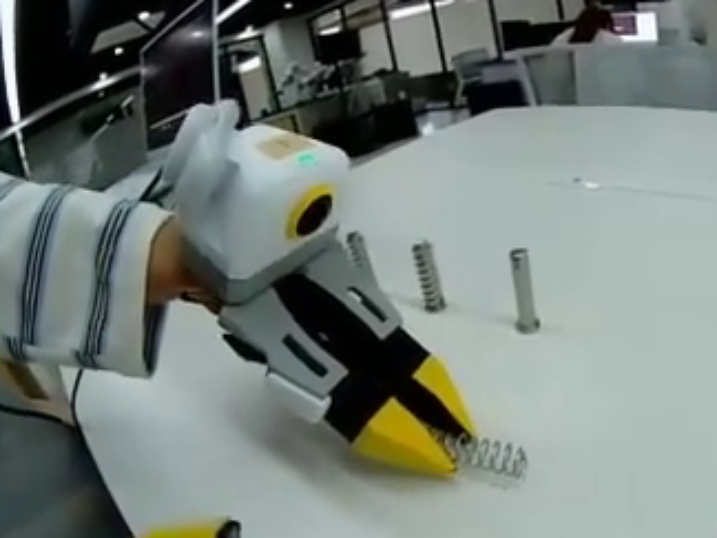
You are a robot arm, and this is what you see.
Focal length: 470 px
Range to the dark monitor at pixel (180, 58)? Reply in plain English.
It's roughly 69.7 centimetres from the lens.
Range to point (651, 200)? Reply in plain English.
It's roughly 43.8 centimetres from the lens.
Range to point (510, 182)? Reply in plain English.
It's roughly 60.4 centimetres from the lens.
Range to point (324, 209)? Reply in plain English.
It's roughly 21.1 centimetres from the lens.
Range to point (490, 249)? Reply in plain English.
It's roughly 43.4 centimetres from the lens.
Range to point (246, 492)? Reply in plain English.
It's roughly 24.9 centimetres from the lens.
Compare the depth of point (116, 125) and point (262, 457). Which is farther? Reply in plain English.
Point (116, 125) is the more distant one.
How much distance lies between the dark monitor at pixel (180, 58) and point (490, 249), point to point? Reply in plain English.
About 61.2 centimetres apart.
